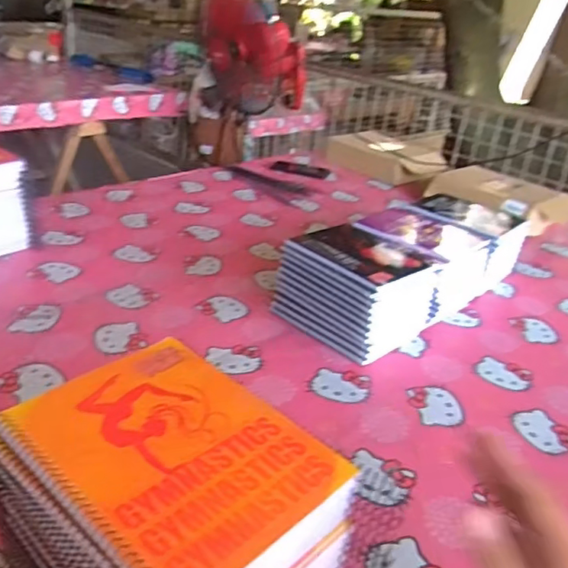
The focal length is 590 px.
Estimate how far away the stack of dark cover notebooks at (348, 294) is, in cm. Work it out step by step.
Endpoints: (282, 248), (436, 309)
Actual span ≈ 27.0 cm
Span in pixels = √((436 − 282)² + (309 − 248)²) = 166 px
Distance = focal length × actual span / span in pixels = 590 × 27.0 / 166 = 96.0 cm
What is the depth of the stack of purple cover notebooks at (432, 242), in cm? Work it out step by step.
Endpoints: (378, 212), (454, 314)
Actual span ≈ 22.9 cm
Span in pixels = √((454 − 378)² + (314 − 212)²) = 127 px
Distance = focal length × actual span / span in pixels = 590 × 22.9 / 127 = 106.4 cm
